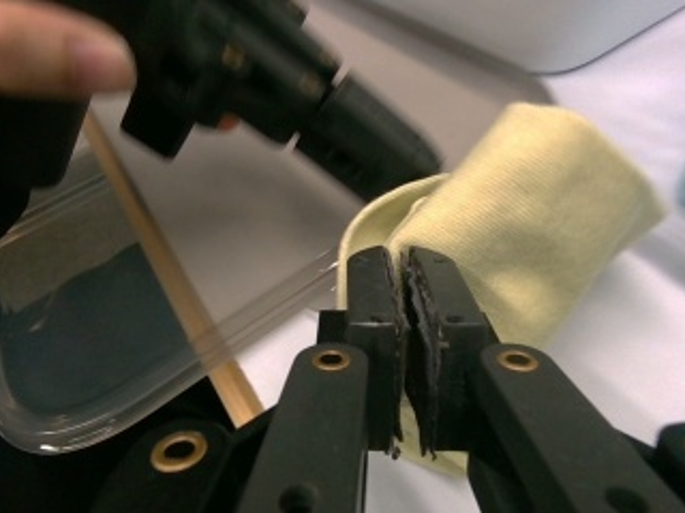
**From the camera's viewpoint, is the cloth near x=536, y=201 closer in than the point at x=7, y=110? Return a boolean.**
true

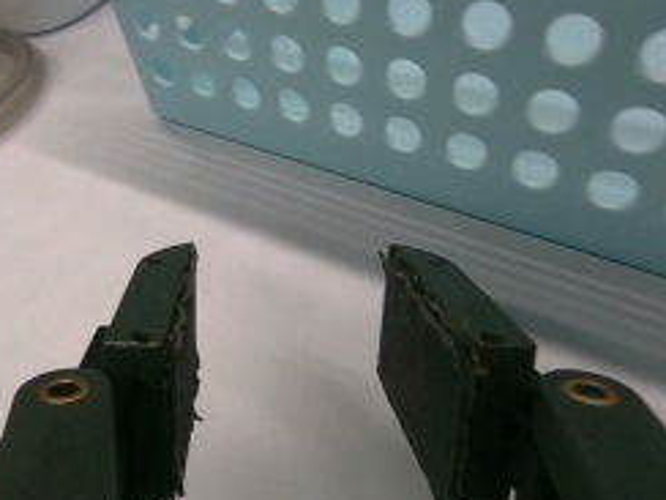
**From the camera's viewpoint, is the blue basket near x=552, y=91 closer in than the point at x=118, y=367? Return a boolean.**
false

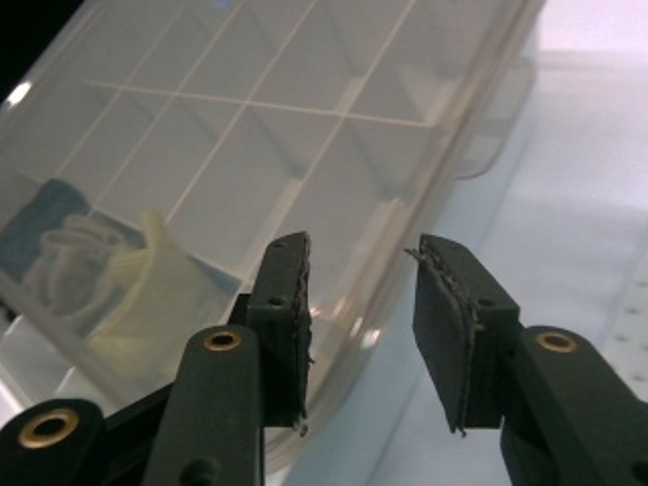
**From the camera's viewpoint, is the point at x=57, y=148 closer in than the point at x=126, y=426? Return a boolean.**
false

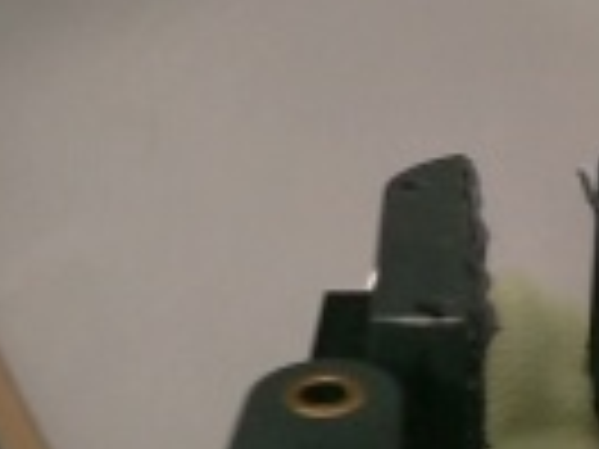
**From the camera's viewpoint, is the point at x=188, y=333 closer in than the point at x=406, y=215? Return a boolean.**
false

